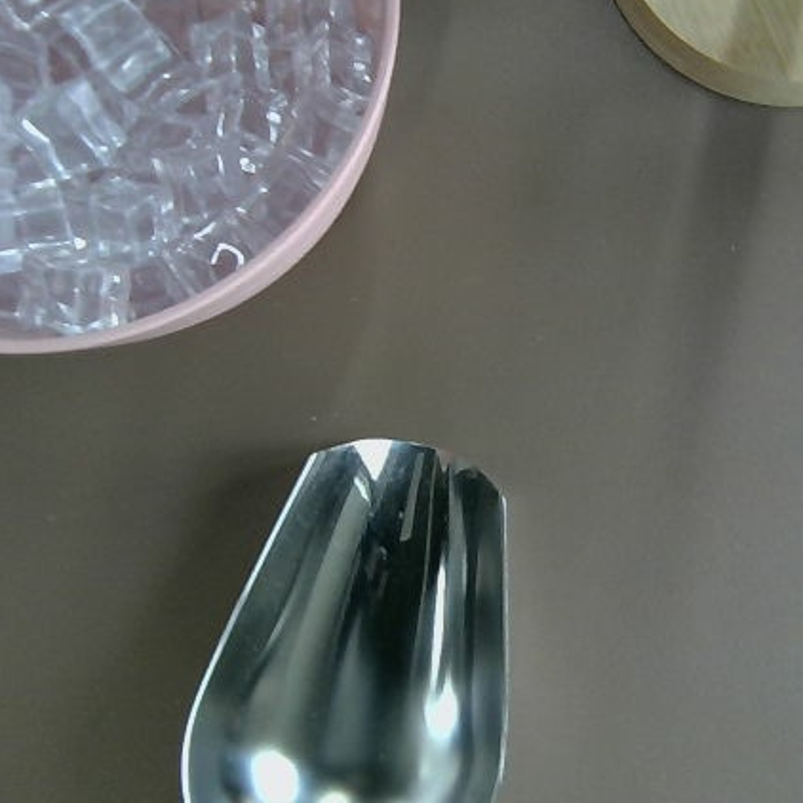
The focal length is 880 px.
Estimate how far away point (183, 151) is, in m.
0.287
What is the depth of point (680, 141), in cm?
34.7
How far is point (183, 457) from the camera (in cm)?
32.0
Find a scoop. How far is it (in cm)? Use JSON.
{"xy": [362, 649], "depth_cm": 28.8}
